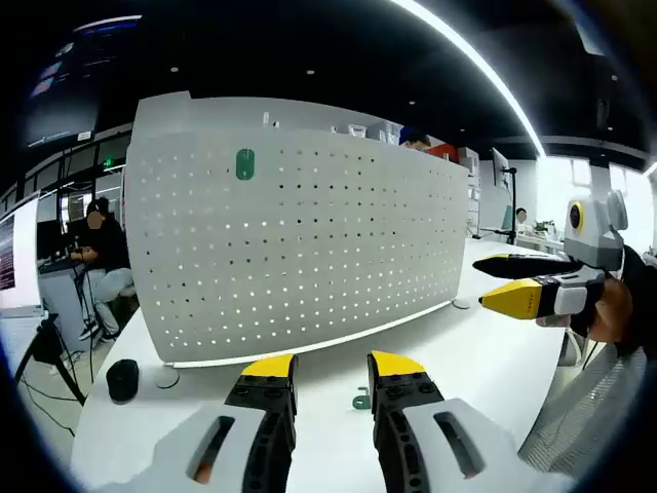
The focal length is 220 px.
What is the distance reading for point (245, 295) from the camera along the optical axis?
0.30 metres

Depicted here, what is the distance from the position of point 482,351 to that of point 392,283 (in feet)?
0.78

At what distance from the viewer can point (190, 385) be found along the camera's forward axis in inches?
9.43

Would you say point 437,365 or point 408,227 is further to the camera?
point 408,227

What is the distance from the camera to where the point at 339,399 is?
0.833 feet

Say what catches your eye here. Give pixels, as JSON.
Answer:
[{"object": "seated person", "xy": [104, 256]}]

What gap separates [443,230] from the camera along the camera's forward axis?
455mm

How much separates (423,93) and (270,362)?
3492 mm

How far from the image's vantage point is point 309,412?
0.23m

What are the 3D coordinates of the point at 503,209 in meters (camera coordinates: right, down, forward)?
(3.852, -0.976, 3.633)

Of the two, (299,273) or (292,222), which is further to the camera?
(299,273)

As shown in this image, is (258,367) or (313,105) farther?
(313,105)

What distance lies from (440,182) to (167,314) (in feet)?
1.91

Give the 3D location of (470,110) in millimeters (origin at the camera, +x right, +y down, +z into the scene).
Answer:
(2316, -2351, 2444)

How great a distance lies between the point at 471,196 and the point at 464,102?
210.1 centimetres

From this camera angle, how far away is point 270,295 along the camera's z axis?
31.8 cm

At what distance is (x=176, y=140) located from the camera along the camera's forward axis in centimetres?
21.4

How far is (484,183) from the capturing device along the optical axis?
4.07 m
